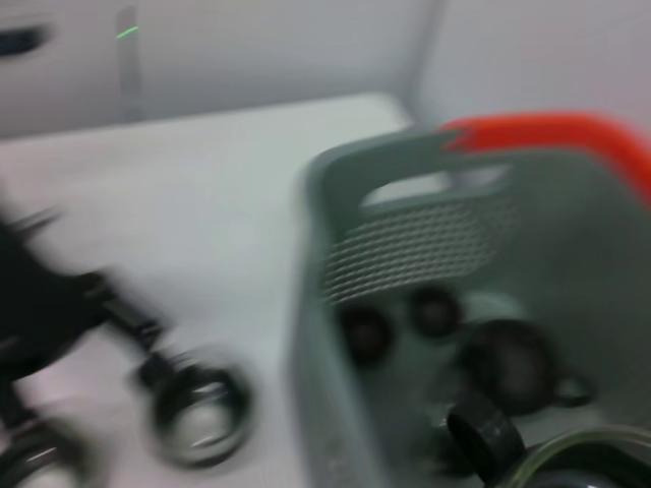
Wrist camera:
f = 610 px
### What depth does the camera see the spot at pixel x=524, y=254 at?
roughly 53.0 cm

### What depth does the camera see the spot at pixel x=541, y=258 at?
roughly 51.9 cm

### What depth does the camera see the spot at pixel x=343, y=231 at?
roughly 44.9 cm

